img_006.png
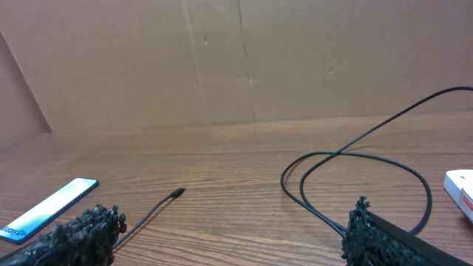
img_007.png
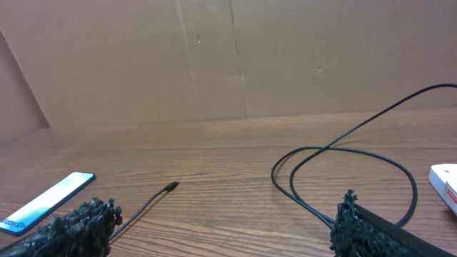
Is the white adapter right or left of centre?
right
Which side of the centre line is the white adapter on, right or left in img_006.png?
right
